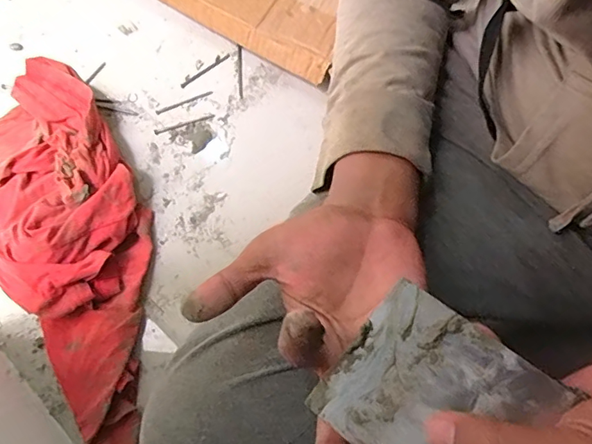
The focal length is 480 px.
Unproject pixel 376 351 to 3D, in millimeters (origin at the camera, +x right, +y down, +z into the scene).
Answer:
(38, 60, 224)

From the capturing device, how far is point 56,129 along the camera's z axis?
554 mm

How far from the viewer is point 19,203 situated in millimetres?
532

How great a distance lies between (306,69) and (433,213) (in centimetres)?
28.0

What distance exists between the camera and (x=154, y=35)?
2.040ft

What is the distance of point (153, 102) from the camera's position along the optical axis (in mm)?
595

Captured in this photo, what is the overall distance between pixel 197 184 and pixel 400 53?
0.295 meters

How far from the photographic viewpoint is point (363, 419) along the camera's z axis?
0.214 metres

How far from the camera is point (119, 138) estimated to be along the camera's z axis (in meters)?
0.574

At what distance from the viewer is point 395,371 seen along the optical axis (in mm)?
220

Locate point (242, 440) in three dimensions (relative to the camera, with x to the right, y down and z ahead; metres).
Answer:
(-0.031, 0.128, 0.282)

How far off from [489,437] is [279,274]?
13.1 cm

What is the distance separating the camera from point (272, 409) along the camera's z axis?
0.289 meters

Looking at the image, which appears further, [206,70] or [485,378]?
[206,70]

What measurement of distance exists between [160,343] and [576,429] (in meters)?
0.419

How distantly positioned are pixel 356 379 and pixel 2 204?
48.6cm

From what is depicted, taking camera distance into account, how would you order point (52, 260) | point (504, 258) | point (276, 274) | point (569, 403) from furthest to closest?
point (52, 260), point (504, 258), point (276, 274), point (569, 403)

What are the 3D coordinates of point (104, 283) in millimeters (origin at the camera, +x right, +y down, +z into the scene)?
(-201, 65, 504)

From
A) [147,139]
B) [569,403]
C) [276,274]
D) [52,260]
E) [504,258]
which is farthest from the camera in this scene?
[147,139]

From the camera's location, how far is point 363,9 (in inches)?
14.67

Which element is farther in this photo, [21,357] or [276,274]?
[21,357]

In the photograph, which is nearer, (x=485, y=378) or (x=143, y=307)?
(x=485, y=378)

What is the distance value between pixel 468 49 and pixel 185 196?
0.335 meters
